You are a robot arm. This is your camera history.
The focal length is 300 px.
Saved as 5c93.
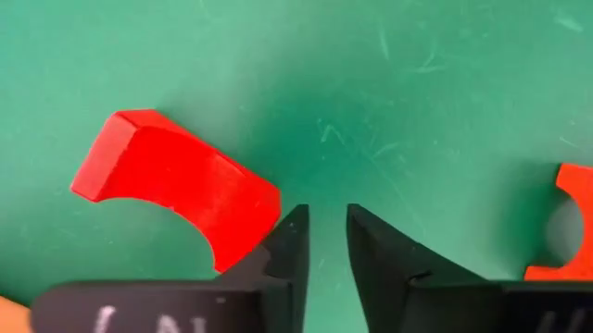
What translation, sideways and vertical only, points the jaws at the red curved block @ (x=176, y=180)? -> left 53 mm and up 16 mm
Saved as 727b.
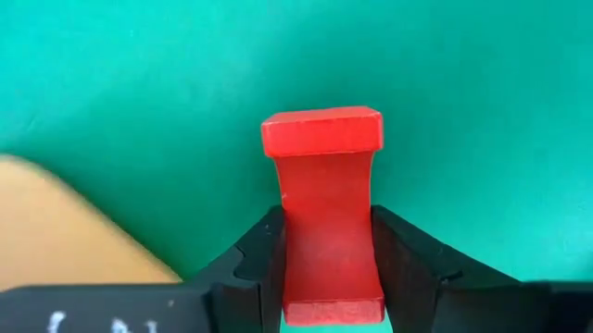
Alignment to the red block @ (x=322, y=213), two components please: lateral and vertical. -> left 2 mm and up 9 mm
